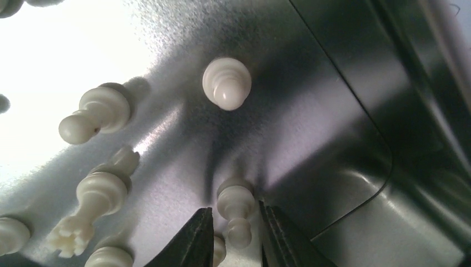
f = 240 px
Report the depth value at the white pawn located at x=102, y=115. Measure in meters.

0.074 metres.

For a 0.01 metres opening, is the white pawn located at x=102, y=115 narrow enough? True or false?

False.

